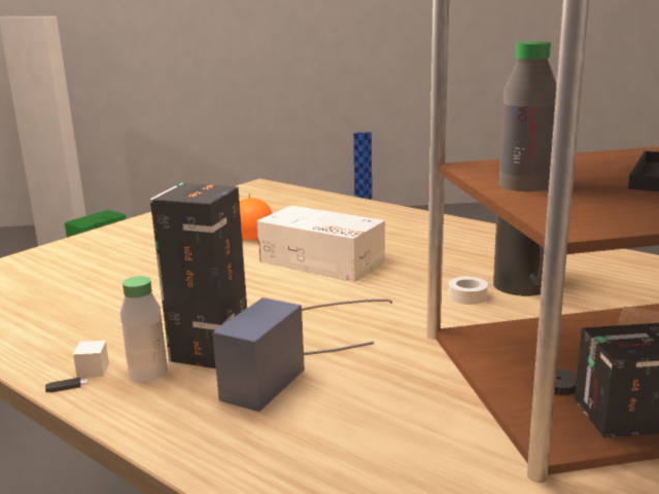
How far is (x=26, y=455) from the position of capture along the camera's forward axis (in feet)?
6.182

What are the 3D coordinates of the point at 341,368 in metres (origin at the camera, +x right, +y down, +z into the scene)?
(0.013, 0.135, 0.812)

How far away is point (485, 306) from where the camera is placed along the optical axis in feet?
3.138

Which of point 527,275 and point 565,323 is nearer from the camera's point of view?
point 565,323

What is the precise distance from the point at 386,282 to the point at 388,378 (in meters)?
0.266

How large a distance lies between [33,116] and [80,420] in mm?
2190

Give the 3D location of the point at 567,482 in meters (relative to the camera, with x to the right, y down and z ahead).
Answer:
(0.201, 0.198, 0.622)

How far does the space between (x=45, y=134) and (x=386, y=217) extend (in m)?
1.761

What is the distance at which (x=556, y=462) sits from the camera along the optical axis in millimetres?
632

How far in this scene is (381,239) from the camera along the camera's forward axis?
3.575ft

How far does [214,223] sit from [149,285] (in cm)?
9.8

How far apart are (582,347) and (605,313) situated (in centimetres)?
23.1

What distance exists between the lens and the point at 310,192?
149.1 centimetres

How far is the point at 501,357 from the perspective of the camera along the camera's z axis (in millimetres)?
807

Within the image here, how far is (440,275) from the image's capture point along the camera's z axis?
0.846 m

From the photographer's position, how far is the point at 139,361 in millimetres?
788

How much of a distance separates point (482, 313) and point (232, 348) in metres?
0.361

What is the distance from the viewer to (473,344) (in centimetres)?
83.8

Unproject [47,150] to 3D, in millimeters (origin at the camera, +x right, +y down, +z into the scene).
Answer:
(-1027, -351, 2651)
